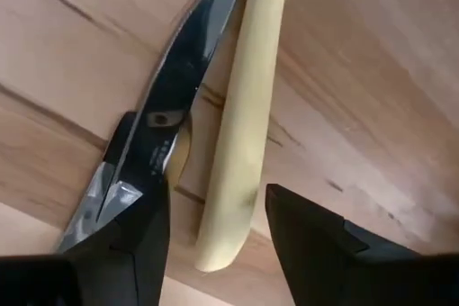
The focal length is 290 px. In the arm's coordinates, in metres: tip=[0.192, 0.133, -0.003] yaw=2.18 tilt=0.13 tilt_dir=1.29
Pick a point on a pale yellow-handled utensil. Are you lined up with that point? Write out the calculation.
Pale yellow-handled utensil: at (239, 136)
Where the gripper would land: (226, 193)
Gap right in the picture ≈ 0.003 m
Gap up in the picture ≈ 0.022 m
Picture right, in the arm's axes = (cos(yaw), sin(yaw)) = (cos(2.18), sin(2.18)) = (-0.572, 0.820)
Picture up, in the arm's axes = (-sin(yaw), cos(yaw)) = (-0.820, -0.572)
Move = gap right × picture right + gap up × picture up = 0.003 × (-0.572, 0.820) + 0.022 × (-0.820, -0.572) = (-0.020, -0.010) m
Target = tip + move = (0.192, 0.133) + (-0.020, -0.010) = (0.172, 0.123) m
Distance to move = √((-0.020)² + (-0.010)²) = 0.022 m
Lined up (within 0.02 m)? 0.022 ≥ 0.02, so no
